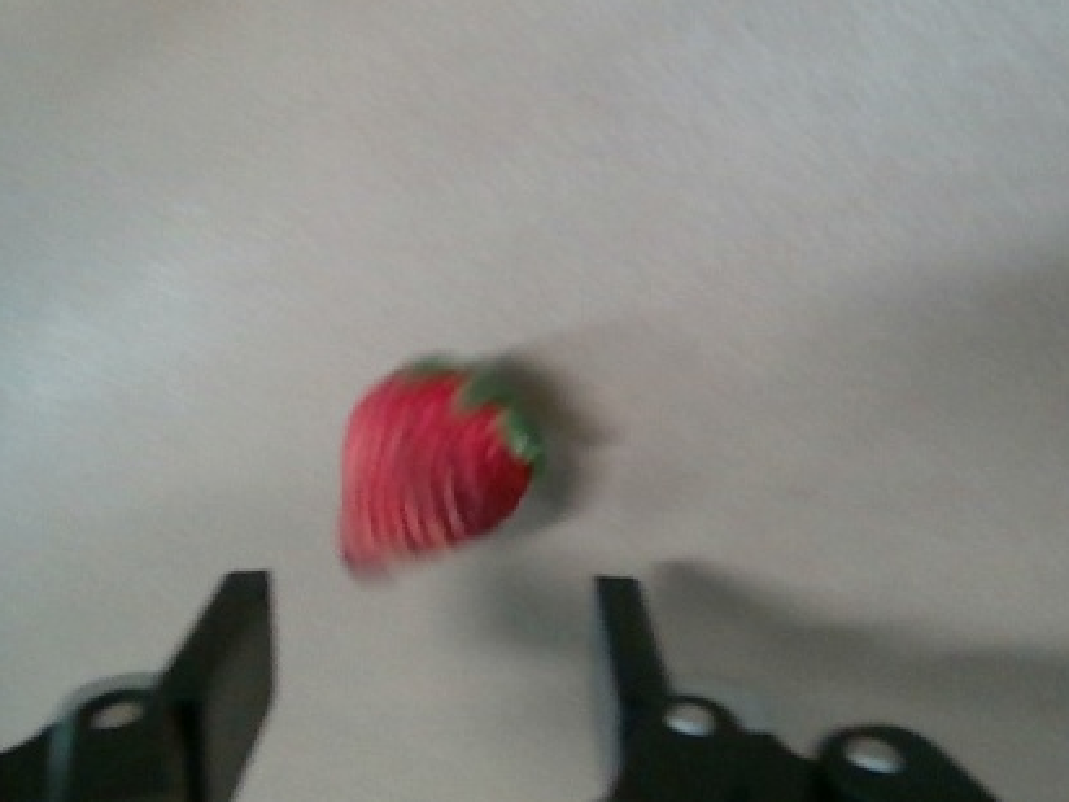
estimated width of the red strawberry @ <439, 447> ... 34 mm
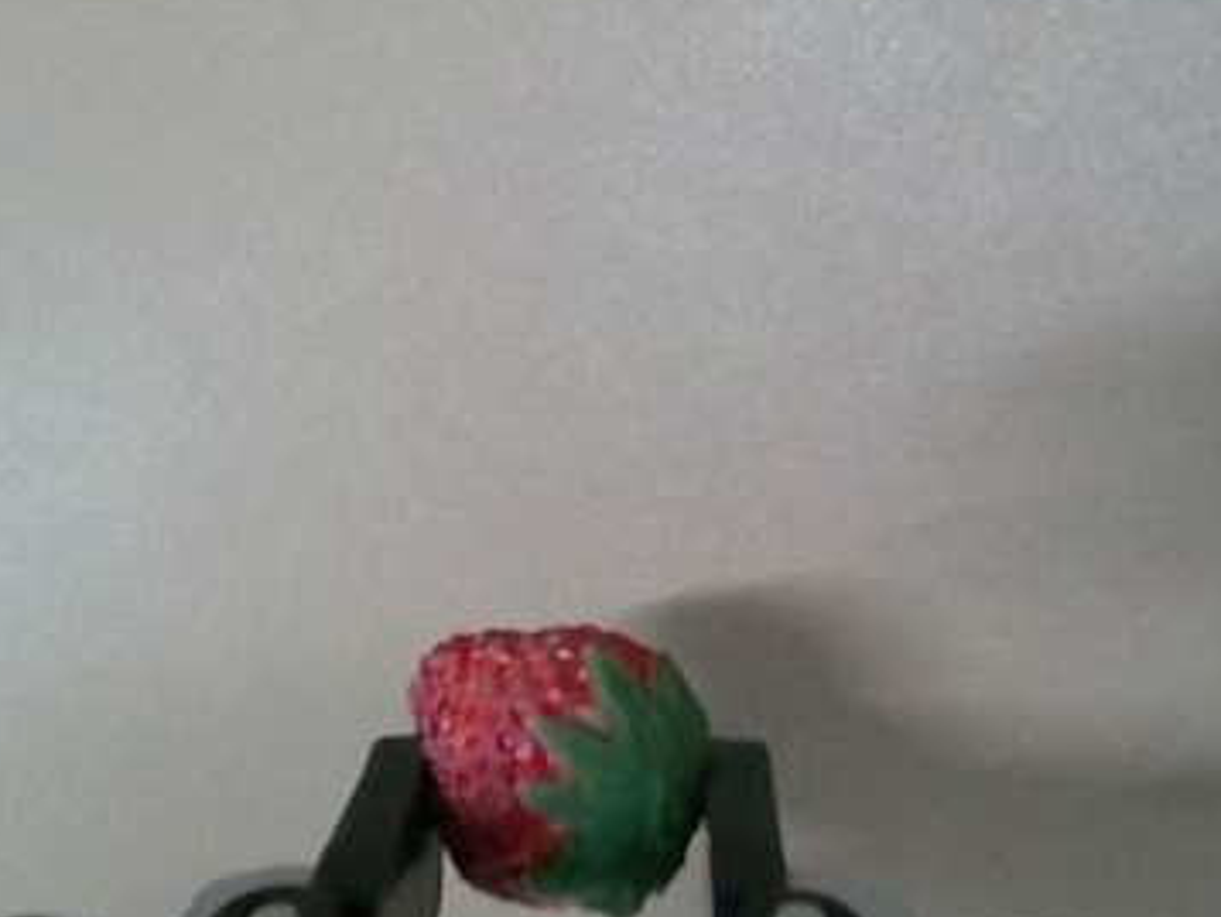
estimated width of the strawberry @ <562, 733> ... 30 mm
